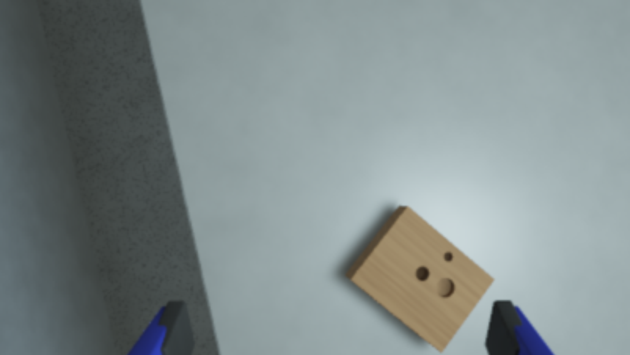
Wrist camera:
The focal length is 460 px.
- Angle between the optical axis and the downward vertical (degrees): 8°
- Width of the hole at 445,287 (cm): 1.7 centimeters
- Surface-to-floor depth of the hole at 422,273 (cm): 1.3 centimeters
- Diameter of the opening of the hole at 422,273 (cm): 1.3 centimeters
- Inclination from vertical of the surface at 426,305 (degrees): 90°
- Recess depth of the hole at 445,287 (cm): 0.9 centimeters
